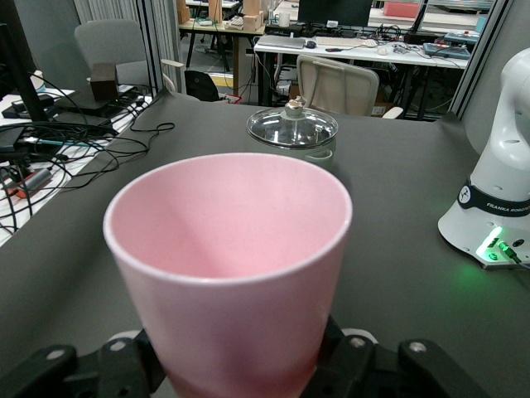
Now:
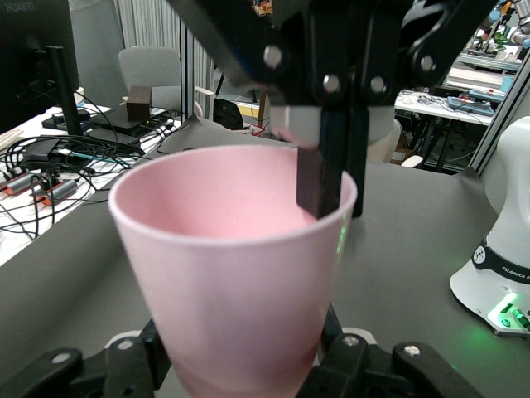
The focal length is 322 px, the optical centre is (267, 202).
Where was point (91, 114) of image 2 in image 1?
[54, 99]
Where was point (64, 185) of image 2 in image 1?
[36, 175]
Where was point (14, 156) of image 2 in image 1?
out of view
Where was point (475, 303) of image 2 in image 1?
[463, 242]
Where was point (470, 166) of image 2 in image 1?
[450, 110]
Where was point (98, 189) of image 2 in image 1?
[74, 175]
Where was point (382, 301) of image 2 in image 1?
[373, 251]
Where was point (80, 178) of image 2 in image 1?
[53, 166]
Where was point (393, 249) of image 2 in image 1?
[381, 200]
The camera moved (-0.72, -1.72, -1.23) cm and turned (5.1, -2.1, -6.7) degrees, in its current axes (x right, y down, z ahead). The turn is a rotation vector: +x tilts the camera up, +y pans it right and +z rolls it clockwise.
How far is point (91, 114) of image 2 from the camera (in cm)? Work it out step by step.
Match in image 1: (54, 99)
Lens distortion: small
With the camera's turn undone = (54, 99) rotated by (-5.1, 2.1, 6.7) degrees = (87, 110)
Shift in x = 87 − 91 = -4 px, too small to triangulate
Depth ≈ 121.4 cm
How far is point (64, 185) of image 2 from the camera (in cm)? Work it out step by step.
Match in image 1: (36, 175)
Lens distortion: small
With the camera's turn undone = (36, 175) rotated by (-5.1, 2.1, 6.7) degrees = (58, 179)
Shift in x = 58 − 64 = -6 px, too small to triangulate
Depth ≈ 84.5 cm
